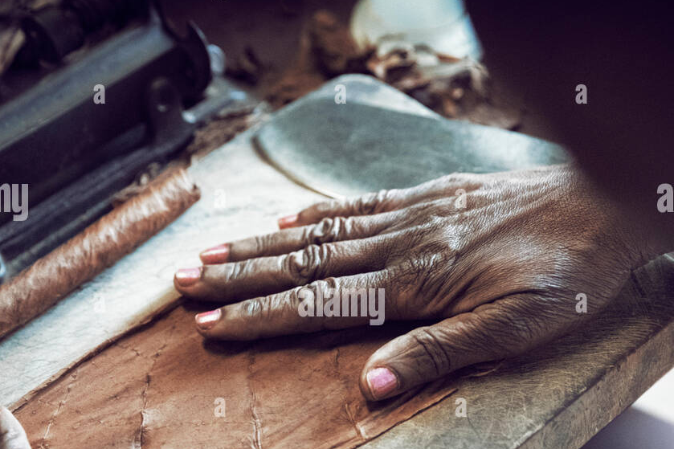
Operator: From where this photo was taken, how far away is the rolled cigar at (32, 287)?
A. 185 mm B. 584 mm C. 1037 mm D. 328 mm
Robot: D. 328 mm
